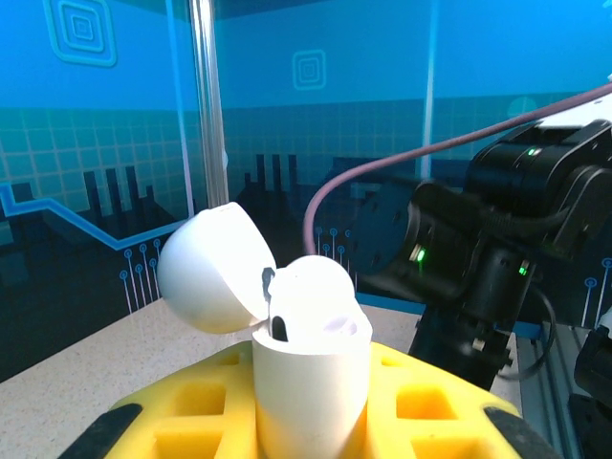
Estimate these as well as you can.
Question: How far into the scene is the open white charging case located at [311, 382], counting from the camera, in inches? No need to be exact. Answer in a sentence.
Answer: In this image, the depth of the open white charging case located at [311, 382] is roughly 2 in.

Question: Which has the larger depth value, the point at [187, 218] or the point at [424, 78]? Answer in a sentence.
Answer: Between the point at [424, 78] and the point at [187, 218], the one that lies farther from the camera is the point at [187, 218].

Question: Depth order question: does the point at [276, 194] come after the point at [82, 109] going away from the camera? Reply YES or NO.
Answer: YES

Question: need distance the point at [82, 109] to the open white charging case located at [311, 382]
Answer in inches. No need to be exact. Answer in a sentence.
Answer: A string stretched from the point at [82, 109] to the open white charging case located at [311, 382] would measure 29 in.

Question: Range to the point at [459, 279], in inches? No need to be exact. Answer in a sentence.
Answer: The estimated depth of the point at [459, 279] from the camera is 9 in.

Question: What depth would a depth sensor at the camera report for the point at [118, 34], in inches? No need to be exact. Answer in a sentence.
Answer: The estimated depth of the point at [118, 34] from the camera is 27 in.

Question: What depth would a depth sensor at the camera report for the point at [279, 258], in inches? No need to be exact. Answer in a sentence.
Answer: In camera coordinates, the point at [279, 258] has a depth of 37 in.

